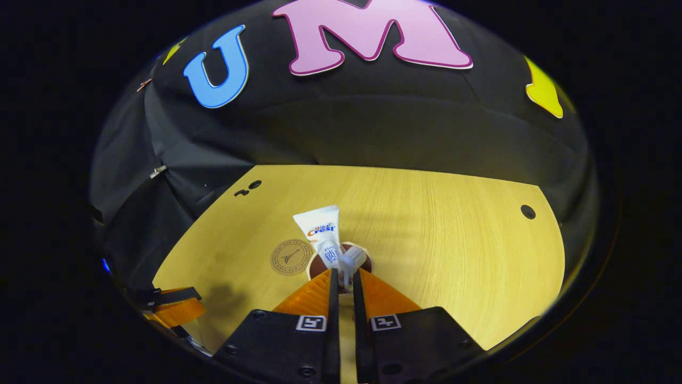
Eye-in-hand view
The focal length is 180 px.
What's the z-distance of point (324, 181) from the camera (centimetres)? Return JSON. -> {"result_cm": 48.3}
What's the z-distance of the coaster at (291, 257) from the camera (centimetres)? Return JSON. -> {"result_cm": 29.6}
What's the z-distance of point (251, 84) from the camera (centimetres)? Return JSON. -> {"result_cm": 29.0}
